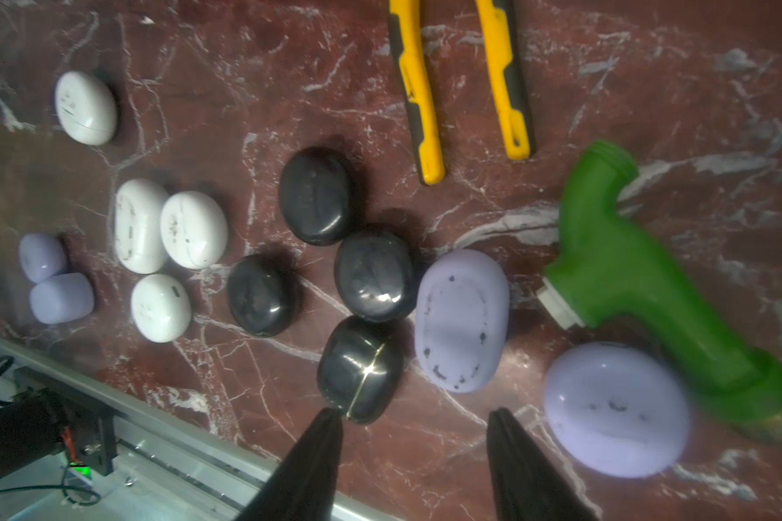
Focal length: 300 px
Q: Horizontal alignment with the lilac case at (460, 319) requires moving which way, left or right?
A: right
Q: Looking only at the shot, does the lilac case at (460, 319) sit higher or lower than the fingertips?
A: higher
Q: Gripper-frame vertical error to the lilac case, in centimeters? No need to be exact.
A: 1 centimeter up
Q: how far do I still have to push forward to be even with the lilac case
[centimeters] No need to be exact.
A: around 4 centimeters
